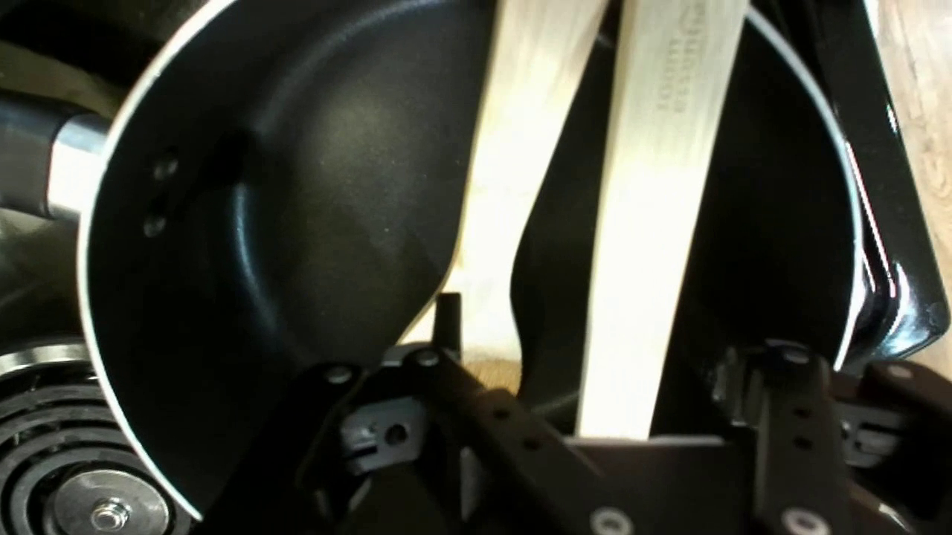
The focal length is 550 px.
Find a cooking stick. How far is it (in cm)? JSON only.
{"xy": [651, 224], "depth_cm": 12.9}
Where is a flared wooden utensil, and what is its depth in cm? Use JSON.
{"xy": [513, 148], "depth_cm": 14.4}
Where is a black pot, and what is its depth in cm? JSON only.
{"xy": [356, 186], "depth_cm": 22.6}
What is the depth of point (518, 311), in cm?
24.2
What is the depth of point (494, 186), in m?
0.151
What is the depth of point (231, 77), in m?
0.168
